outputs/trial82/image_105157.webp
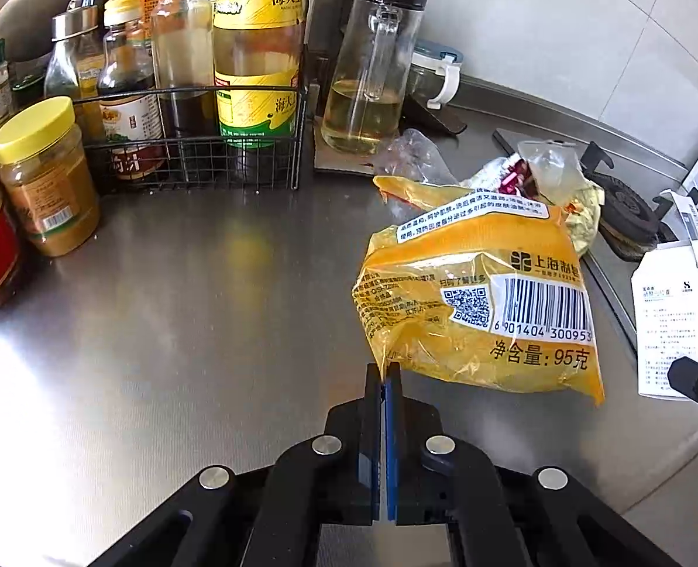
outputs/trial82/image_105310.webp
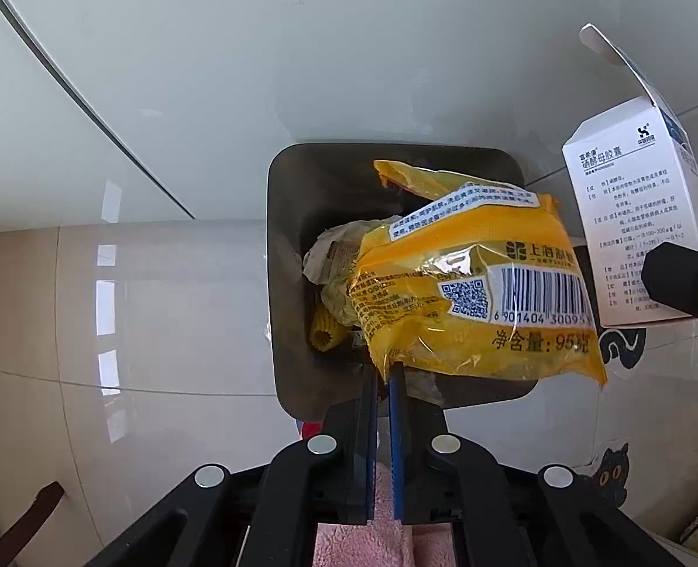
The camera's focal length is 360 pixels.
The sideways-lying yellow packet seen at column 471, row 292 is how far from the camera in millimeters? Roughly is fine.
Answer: 98
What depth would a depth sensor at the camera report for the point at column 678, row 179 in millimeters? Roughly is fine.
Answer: 69
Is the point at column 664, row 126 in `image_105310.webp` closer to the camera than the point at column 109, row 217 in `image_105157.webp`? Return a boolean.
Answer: True
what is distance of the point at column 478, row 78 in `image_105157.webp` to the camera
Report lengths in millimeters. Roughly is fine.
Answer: 501
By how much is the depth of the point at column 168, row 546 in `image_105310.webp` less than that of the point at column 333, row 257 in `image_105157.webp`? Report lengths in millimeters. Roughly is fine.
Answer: 212
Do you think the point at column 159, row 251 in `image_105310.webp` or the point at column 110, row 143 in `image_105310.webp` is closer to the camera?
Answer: point at column 110, row 143 in `image_105310.webp`
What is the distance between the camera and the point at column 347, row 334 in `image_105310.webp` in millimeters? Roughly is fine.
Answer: 379
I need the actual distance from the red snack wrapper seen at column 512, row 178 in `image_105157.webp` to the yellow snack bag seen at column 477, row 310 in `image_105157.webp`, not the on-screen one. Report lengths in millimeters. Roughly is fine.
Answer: 151
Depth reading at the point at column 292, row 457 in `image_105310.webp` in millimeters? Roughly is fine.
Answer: 70
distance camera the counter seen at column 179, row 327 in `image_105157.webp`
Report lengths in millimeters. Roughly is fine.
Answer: 205
